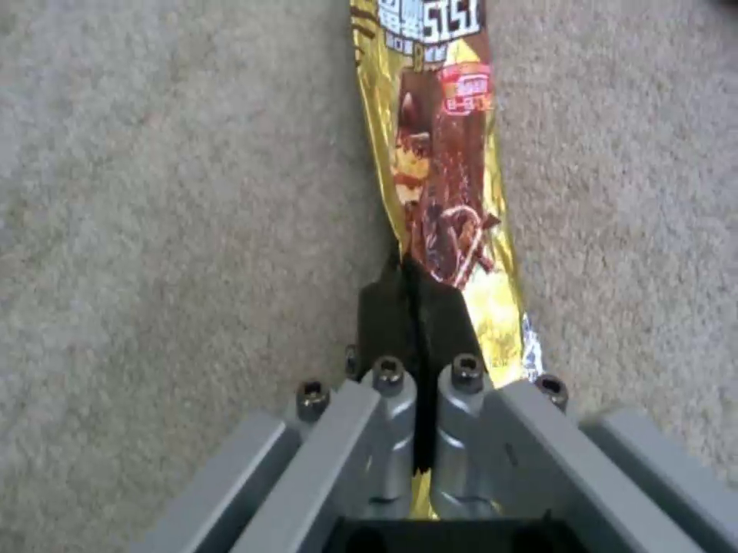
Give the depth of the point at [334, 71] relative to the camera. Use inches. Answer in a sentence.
The depth is 6.7 inches.
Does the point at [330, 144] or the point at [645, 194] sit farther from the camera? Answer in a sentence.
My answer is the point at [645, 194].
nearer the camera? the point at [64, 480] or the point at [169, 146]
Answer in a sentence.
That's the point at [64, 480].
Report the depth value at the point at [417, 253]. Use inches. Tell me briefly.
Close to 5.4 inches.
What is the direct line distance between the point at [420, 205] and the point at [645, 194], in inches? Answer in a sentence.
My estimate is 5.1 inches.
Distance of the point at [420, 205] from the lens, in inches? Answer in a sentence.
The depth is 5.6 inches.
